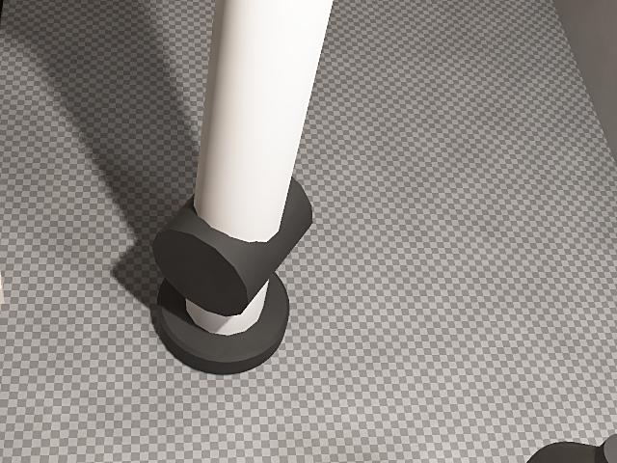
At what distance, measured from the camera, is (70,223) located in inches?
40.45

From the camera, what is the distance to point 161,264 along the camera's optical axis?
0.854 metres

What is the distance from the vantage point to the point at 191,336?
0.925 m

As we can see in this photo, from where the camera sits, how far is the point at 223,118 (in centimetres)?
69.2

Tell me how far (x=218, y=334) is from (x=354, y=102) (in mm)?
420

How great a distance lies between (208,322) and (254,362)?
65 millimetres

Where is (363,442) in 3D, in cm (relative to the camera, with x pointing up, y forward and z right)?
(-21.2, 92.2, 5.6)

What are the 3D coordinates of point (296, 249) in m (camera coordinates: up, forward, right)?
(-0.020, 1.053, -0.014)

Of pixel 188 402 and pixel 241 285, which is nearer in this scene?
pixel 241 285

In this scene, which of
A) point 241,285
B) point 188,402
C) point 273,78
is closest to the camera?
point 273,78

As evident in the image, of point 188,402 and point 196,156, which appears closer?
point 188,402

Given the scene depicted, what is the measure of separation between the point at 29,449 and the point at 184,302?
207mm

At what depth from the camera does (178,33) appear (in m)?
1.240

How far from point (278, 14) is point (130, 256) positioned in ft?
1.573

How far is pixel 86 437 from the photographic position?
88.1cm

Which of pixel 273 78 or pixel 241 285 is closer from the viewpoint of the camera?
pixel 273 78

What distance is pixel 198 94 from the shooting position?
1177 mm

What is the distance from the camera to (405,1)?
1.355 meters

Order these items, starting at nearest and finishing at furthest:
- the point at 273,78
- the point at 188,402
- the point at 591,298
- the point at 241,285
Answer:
1. the point at 273,78
2. the point at 241,285
3. the point at 188,402
4. the point at 591,298

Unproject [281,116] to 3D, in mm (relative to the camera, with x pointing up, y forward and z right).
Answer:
(86, 682, -20)

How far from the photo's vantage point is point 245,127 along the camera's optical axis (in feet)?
2.257

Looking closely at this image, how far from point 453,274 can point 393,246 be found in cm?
7.7

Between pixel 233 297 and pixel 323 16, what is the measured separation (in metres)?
0.297
